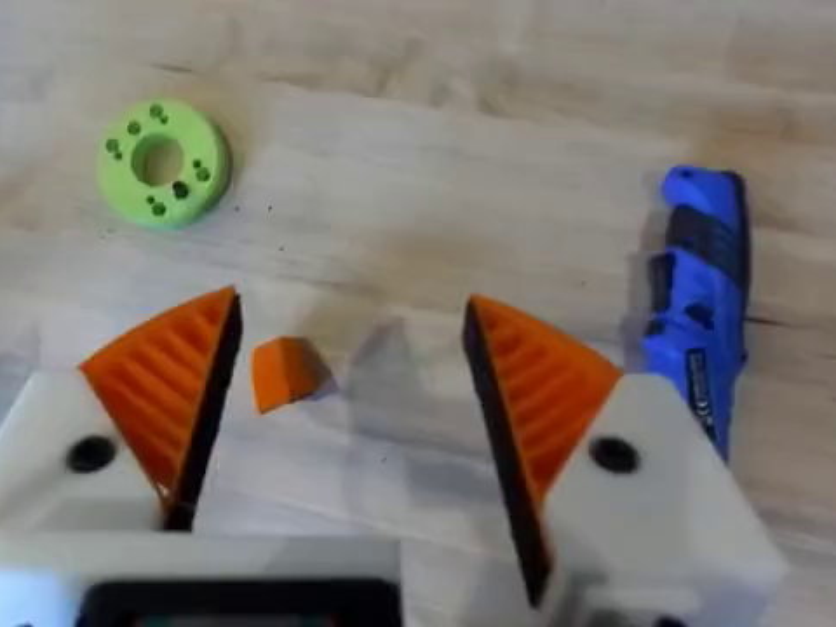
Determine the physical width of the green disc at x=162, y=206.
8.8cm.
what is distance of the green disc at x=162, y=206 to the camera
44.1cm.
